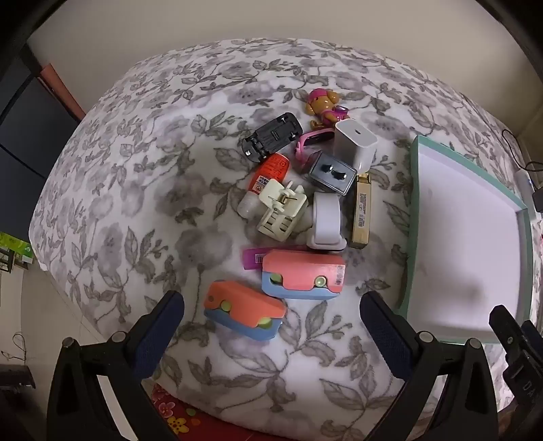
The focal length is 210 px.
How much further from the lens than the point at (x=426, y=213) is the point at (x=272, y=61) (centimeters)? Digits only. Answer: 11.7
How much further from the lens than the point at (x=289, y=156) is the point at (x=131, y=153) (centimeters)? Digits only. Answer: 3.9
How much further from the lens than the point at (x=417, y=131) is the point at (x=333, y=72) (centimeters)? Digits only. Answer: 5.4
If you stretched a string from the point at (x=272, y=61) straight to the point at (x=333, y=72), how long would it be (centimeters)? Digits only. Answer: 12.2
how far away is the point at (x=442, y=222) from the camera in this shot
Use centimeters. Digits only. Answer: 18.8
